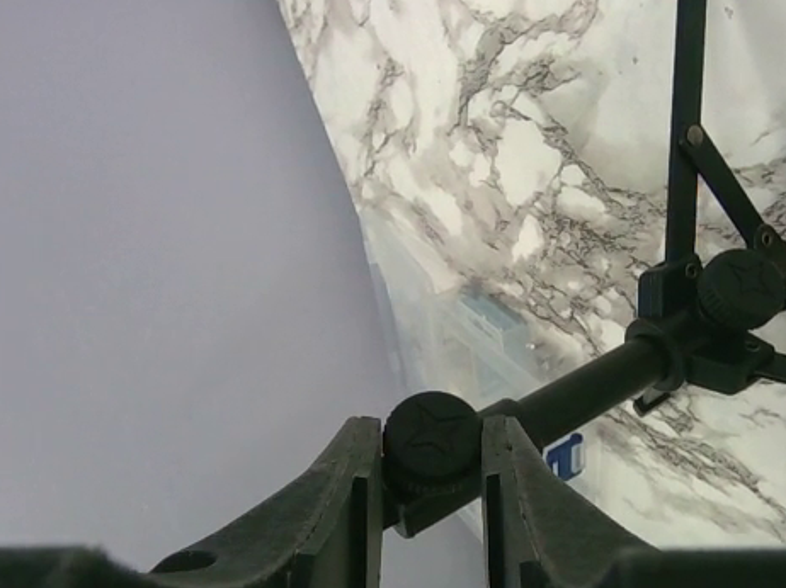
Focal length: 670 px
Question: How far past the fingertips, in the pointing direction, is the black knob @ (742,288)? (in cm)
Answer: Approximately 4.3 centimeters

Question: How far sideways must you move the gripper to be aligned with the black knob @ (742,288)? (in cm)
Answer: Right 7.9 centimeters

